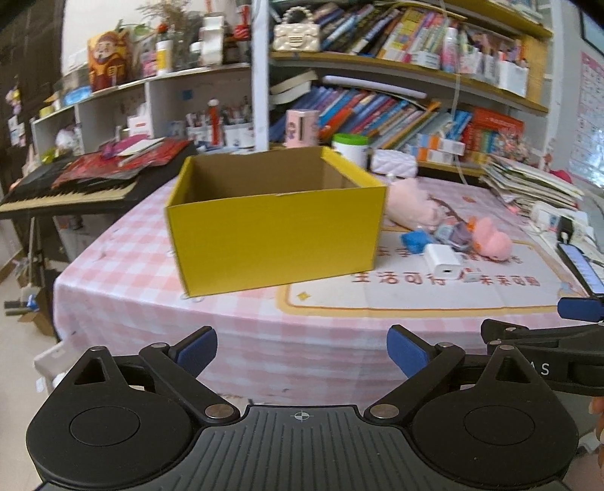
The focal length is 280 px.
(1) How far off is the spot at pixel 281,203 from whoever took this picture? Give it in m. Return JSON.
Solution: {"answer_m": 0.282}
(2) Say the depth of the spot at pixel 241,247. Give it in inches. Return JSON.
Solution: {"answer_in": 11.8}
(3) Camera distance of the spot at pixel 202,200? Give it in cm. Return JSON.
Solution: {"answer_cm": 46.4}
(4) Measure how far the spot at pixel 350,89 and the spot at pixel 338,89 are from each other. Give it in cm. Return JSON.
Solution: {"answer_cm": 3.8}
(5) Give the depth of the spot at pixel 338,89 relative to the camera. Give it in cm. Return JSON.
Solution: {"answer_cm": 73.7}
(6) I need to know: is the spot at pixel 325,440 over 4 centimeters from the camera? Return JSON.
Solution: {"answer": true}
